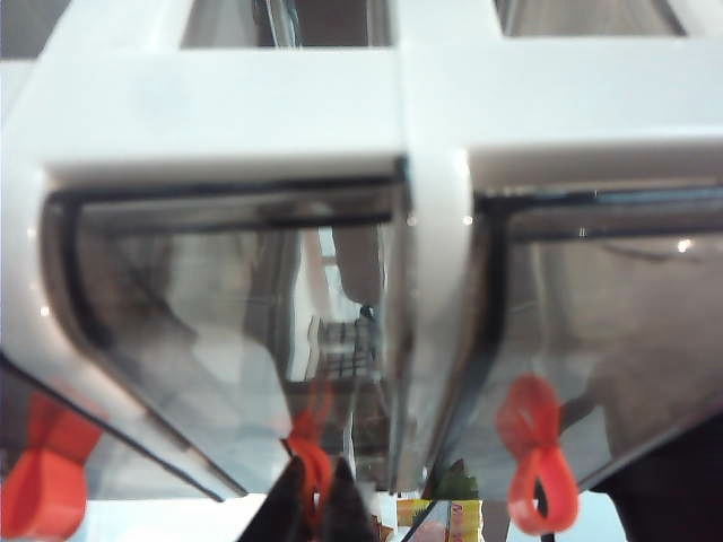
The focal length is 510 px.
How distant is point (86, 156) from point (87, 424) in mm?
56

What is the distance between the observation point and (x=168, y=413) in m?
0.099

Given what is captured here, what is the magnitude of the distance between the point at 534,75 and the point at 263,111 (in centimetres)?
3.5

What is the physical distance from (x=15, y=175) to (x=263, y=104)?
1.25 inches

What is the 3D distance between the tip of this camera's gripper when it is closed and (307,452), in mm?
7

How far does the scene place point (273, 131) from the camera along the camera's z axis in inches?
2.54

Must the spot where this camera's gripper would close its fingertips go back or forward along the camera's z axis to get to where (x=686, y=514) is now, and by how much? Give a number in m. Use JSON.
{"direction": "forward", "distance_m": 0.059}

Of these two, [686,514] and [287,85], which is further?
[686,514]

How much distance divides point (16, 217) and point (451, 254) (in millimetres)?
55

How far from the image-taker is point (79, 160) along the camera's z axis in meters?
0.063

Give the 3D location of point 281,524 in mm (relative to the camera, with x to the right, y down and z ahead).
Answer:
(-14, 38, 78)

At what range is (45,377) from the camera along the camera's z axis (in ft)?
0.262

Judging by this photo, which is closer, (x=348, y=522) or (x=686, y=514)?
(x=348, y=522)

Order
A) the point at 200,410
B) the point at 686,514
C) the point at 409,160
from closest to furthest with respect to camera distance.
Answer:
the point at 409,160 → the point at 200,410 → the point at 686,514

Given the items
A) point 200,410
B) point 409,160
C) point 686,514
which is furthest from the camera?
point 686,514

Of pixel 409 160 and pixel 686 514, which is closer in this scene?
pixel 409 160

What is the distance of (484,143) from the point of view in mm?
62

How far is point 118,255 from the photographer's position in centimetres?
6.9

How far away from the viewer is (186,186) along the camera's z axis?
64 millimetres

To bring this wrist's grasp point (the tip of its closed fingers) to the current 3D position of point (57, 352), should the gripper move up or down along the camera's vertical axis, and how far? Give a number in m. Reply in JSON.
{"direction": "up", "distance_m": 0.026}

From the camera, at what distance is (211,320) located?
7.8 cm

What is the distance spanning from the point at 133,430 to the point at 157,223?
0.166 feet

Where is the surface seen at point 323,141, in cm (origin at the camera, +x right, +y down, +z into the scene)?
(-0.6, -1.6, 6.4)

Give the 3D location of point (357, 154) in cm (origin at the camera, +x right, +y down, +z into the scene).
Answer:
(-0.2, -1.5, 6.3)

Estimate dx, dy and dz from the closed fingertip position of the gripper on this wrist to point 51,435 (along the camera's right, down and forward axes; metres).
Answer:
(-0.051, -0.007, 0.002)

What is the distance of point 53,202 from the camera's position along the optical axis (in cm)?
6.5

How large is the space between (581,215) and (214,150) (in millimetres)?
46
